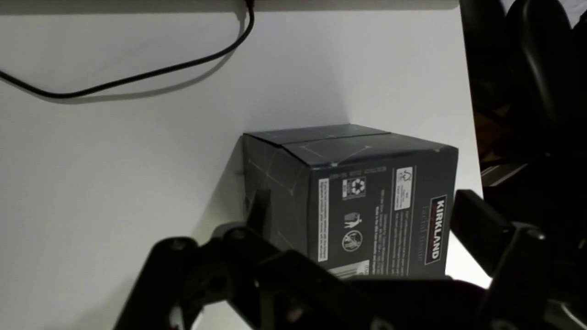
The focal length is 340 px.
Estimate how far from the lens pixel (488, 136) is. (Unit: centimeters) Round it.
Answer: approx. 151cm
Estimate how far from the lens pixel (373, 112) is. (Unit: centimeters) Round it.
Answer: approx. 34cm
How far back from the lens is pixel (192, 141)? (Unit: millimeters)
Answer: approx. 280mm
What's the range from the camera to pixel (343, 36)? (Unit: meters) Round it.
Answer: approx. 0.31m
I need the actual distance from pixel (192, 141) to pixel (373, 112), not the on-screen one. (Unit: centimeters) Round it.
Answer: approx. 18cm
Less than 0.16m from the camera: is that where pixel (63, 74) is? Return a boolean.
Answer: false
